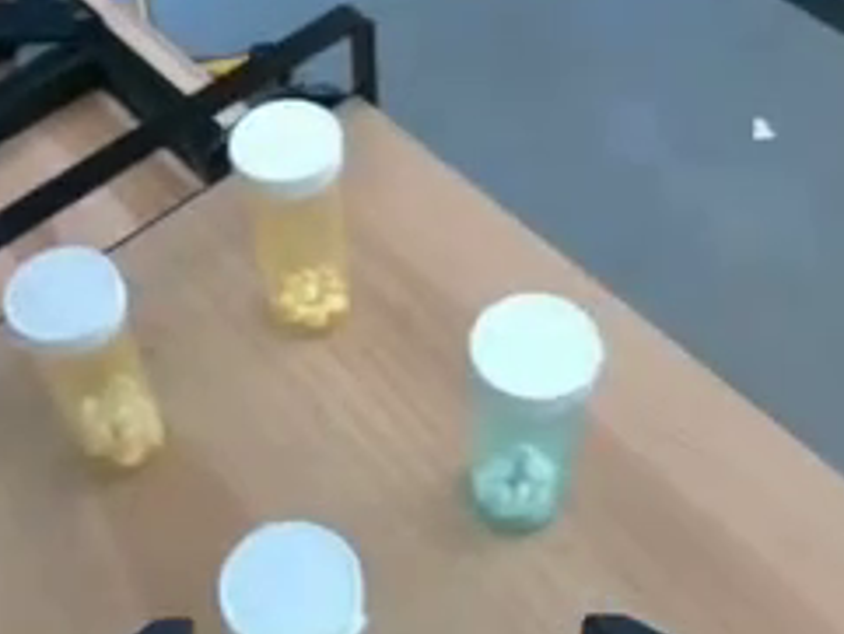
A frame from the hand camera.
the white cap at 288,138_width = 2.6 cm
